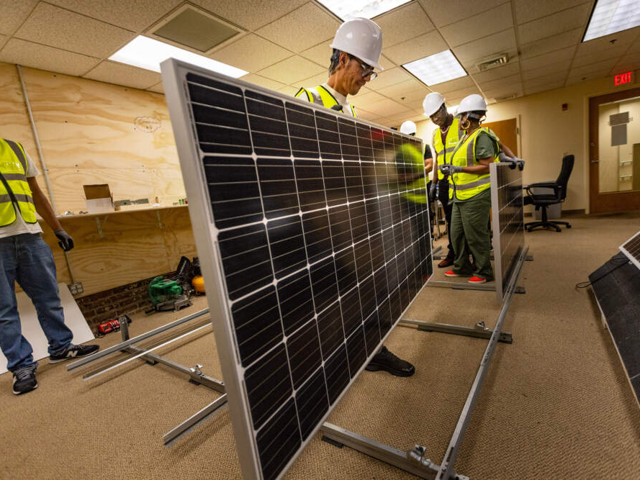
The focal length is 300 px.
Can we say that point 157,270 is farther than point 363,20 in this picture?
Yes

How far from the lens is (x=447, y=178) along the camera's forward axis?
129 inches

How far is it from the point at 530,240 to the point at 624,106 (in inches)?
157

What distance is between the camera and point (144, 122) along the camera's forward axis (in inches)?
148

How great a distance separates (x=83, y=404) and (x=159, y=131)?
128 inches

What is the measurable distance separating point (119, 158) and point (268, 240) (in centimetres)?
366

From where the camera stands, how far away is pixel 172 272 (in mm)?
3825

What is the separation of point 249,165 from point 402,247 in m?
1.06

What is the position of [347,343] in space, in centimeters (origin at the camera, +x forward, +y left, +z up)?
(104, -10, -36)

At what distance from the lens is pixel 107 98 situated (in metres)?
3.46

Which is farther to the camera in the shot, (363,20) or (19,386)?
(19,386)

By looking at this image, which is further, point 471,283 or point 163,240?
point 163,240

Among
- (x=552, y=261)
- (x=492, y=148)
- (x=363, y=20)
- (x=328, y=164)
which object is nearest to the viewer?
(x=328, y=164)

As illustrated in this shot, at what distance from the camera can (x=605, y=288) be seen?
6.36 ft

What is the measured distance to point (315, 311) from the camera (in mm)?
875

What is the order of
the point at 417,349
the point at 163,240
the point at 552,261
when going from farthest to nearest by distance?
the point at 163,240, the point at 552,261, the point at 417,349

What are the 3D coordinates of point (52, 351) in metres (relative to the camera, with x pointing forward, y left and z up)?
(2.33, 2.02, -0.85)

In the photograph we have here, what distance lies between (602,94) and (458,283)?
605 cm

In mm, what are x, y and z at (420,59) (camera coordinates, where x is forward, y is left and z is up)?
(3897, -1336, 2383)

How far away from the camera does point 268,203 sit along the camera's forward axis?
71cm

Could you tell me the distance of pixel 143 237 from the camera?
3.53 meters

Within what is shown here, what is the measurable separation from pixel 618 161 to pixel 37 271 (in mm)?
8837

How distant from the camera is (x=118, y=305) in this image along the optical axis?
3.32 meters
